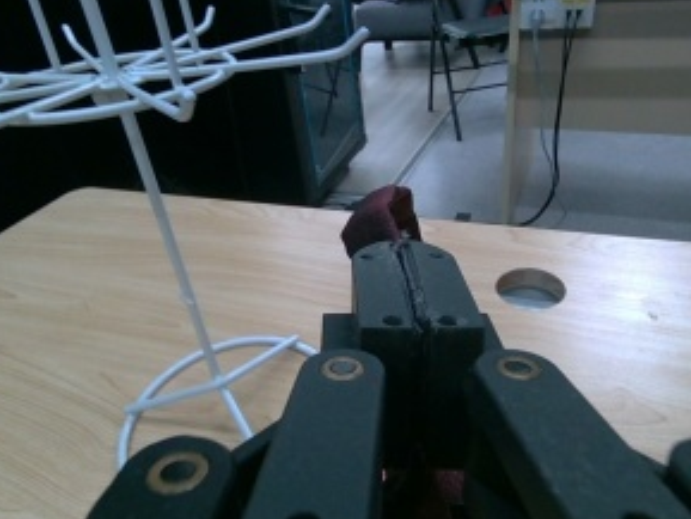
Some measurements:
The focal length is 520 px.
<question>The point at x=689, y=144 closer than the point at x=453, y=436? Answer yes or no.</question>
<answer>No.</answer>
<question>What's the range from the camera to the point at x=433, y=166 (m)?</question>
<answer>2.03 metres.</answer>
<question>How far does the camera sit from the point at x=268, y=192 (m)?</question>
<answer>1.69 metres.</answer>
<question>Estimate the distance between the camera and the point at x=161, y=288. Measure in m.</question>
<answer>0.44 metres.</answer>
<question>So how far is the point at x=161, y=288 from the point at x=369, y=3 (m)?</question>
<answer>2.81 metres.</answer>
